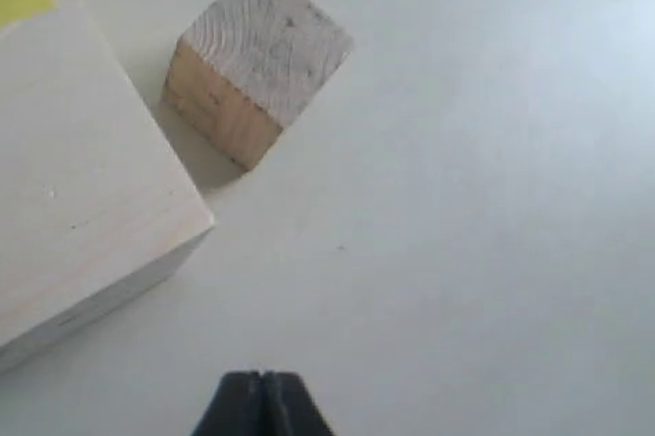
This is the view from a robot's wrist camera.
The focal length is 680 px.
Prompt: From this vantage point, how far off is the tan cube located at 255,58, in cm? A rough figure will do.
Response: 24 cm.

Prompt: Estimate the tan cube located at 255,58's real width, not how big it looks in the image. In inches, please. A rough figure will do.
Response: 3 in.

